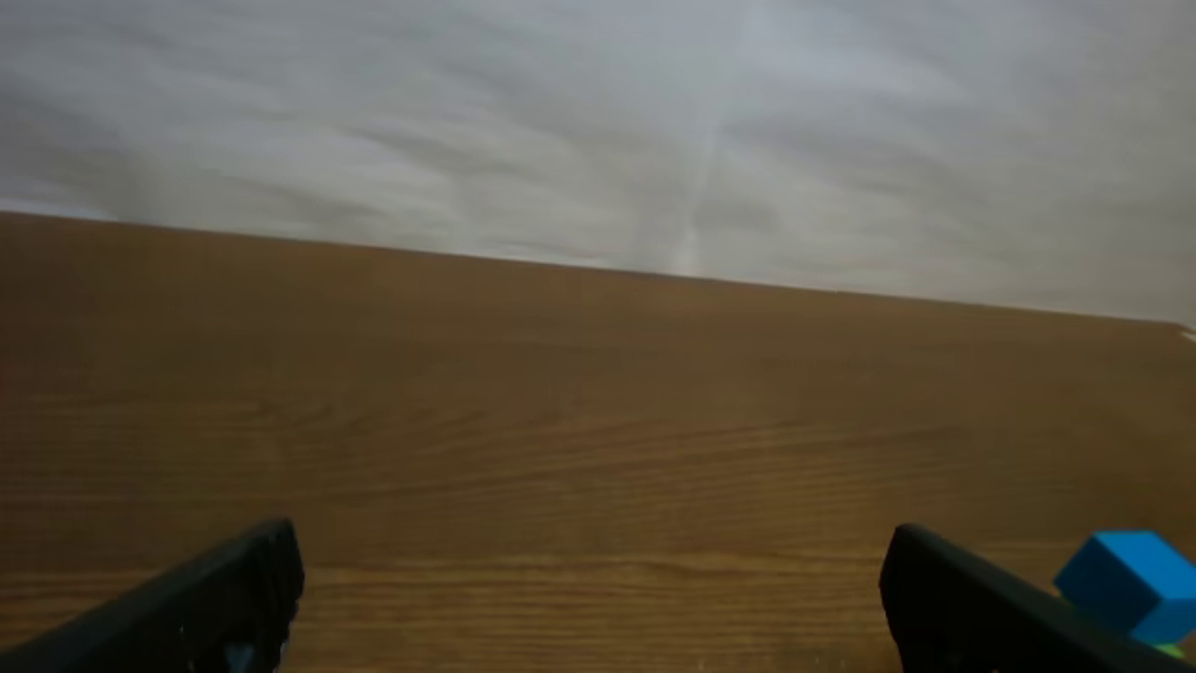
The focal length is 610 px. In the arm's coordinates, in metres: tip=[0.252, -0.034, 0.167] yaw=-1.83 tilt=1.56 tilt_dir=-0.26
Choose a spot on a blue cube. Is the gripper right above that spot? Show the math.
Blue cube: at (1127, 578)
Where the gripper would land: below the picture
Gap right in the picture ≈ 0.202 m
Gap up in the picture ≈ 0.094 m
Picture right, in the arm's axes = (cos(yaw), sin(yaw)) = (cos(-1.83), sin(-1.83)) = (-0.256, -0.967)
Picture up, in the arm's axes = (-sin(yaw), cos(yaw)) = (0.967, -0.256)
Move = gap right × picture right + gap up × picture up = 0.202 × (-0.256, -0.967) + 0.094 × (0.967, -0.256) = (0.039, -0.219) m
Target = tip + move = (0.252, -0.034) + (0.039, -0.219) = (0.291, -0.253) m
Distance to move = √(0.039² + (-0.219)²) = 0.222 m
Lined up (within 0.02 m)? 0.222 ≥ 0.02, so no
